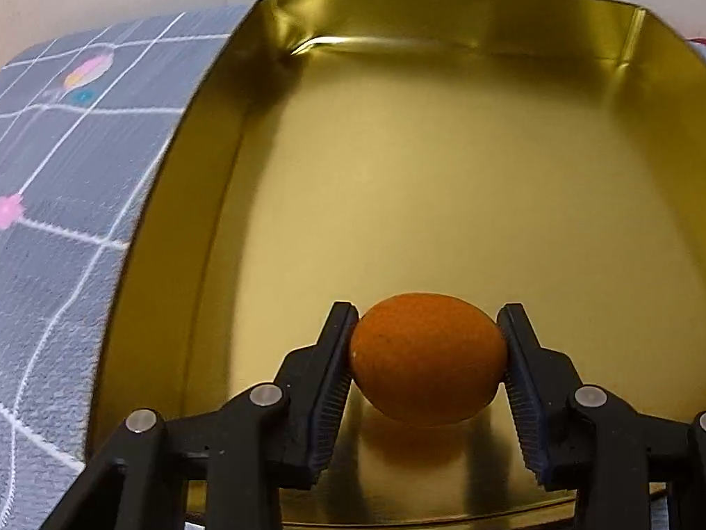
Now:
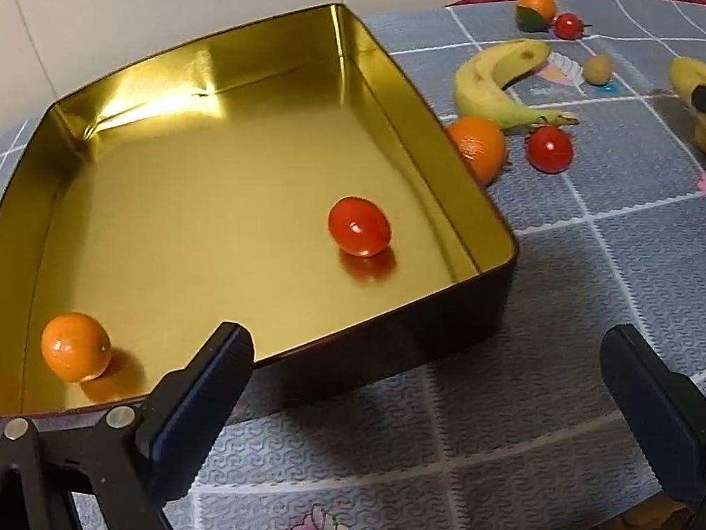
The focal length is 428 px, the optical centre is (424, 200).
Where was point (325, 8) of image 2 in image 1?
[629, 7]
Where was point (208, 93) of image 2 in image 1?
[476, 49]
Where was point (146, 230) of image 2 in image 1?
[423, 199]
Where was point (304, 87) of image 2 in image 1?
[590, 82]
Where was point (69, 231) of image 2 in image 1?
[275, 164]
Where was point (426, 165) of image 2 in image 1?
out of view
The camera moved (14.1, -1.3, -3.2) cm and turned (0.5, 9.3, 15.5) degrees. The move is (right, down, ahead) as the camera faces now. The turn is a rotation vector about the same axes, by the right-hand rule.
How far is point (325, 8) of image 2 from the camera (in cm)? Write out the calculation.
In image 1: (629, 7)
Lens distortion: too large to triangulate
Estimated depth ≈ 31.5 cm
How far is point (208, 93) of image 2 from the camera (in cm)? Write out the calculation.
In image 1: (476, 49)
Lens distortion: too large to triangulate
Estimated depth ≈ 32.4 cm
